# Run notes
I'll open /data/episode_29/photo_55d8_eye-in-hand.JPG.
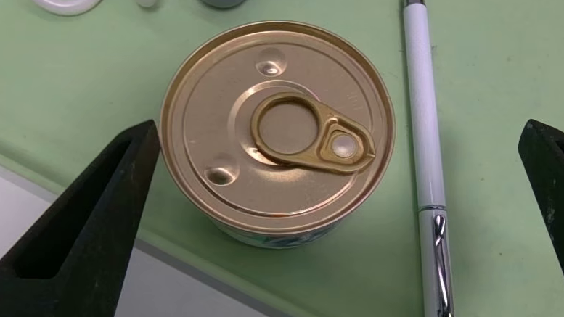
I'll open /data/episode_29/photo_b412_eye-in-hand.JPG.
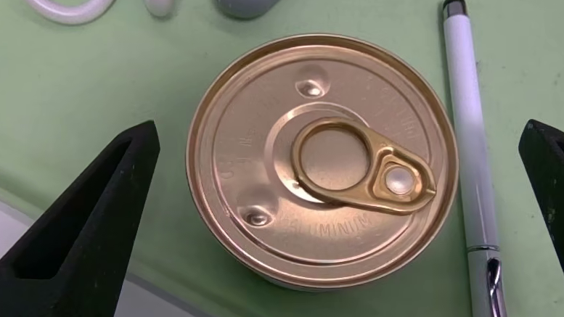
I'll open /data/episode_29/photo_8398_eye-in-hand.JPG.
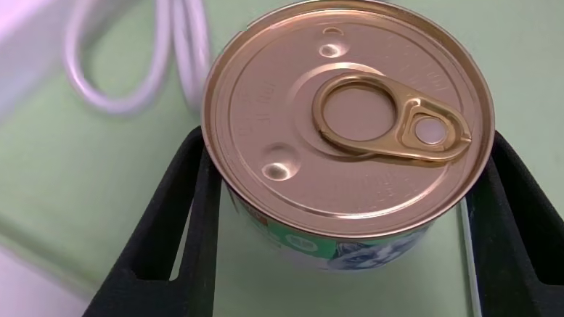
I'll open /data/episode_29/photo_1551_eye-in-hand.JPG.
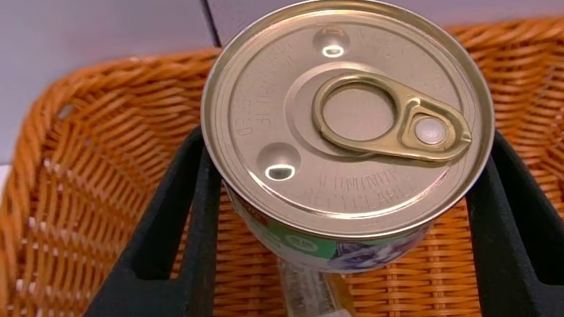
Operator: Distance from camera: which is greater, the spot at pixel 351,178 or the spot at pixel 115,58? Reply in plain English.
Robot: Between the spot at pixel 115,58 and the spot at pixel 351,178, the one that lies farther from the camera is the spot at pixel 115,58.
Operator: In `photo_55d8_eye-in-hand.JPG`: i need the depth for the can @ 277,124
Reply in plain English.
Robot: From the lens, the can @ 277,124 is about 5.4 inches away.
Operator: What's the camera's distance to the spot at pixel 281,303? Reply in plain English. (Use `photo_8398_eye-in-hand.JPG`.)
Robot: The spot at pixel 281,303 lies at roughly 6.5 inches from the camera.
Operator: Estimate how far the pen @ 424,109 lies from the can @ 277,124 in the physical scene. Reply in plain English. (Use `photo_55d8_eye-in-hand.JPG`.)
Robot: From the can @ 277,124 to the pen @ 424,109 it is 2.5 inches.
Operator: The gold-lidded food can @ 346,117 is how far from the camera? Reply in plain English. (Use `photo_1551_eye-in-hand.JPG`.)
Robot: The depth of the gold-lidded food can @ 346,117 is 4.2 inches.
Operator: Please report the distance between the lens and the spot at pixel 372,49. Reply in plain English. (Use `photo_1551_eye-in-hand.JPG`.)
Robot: Measured from the camera, the spot at pixel 372,49 is 4.5 inches away.
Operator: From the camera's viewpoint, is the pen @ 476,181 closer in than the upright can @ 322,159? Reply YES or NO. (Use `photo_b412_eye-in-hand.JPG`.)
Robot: NO
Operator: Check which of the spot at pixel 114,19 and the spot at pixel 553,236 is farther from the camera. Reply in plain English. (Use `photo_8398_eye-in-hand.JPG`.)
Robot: For the spot at pixel 114,19 versus the spot at pixel 553,236, the deeper object is the spot at pixel 114,19.
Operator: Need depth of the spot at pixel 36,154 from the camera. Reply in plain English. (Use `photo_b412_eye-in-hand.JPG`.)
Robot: The estimated depth of the spot at pixel 36,154 from the camera is 6.0 inches.
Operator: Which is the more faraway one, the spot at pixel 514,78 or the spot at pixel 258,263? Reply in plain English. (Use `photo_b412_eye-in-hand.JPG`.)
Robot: Of the spot at pixel 514,78 and the spot at pixel 258,263, the more distant from the viewpoint is the spot at pixel 514,78.
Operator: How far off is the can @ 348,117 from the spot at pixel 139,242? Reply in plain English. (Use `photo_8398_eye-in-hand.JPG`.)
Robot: As the crow flies, the spot at pixel 139,242 to the can @ 348,117 is 2.0 inches.
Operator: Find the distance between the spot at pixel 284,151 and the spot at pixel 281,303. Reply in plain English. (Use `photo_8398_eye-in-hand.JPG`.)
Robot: The spot at pixel 284,151 and the spot at pixel 281,303 sit about 3.2 inches from each other.
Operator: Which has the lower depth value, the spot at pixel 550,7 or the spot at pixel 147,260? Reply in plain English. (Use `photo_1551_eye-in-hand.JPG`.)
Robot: Of the spot at pixel 550,7 and the spot at pixel 147,260, the shallower in depth is the spot at pixel 147,260.
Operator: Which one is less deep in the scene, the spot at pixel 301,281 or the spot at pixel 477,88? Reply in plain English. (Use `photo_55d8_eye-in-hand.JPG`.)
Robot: Of the spot at pixel 301,281 and the spot at pixel 477,88, nearest the camera position is the spot at pixel 301,281.
